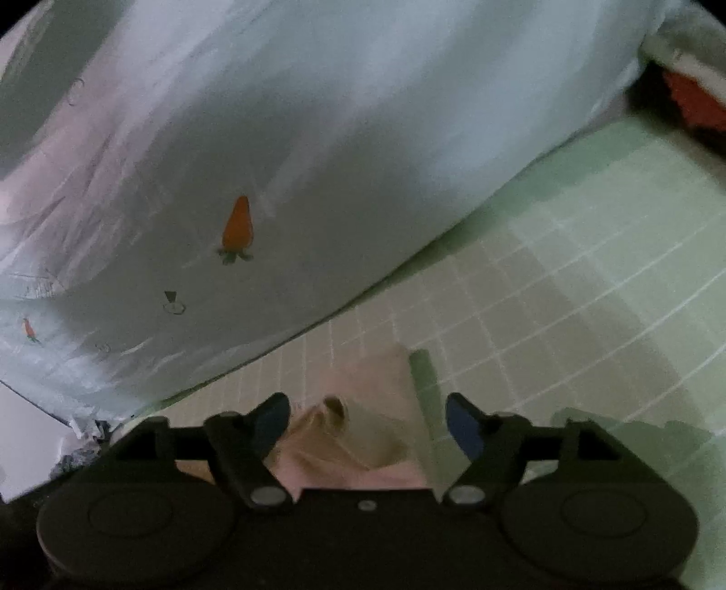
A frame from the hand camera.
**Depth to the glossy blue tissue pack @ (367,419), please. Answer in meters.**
There isn't a glossy blue tissue pack in this view.

**Estimate how far from the lens the pale blue cloth @ (318,136) is. Answer in meters.**
0.221 m

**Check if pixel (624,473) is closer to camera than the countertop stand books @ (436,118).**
I can't tell, because I don't see any countertop stand books.

**Does pixel (228,123) appear closer to the camera than pixel (549,164) in this picture?**
yep

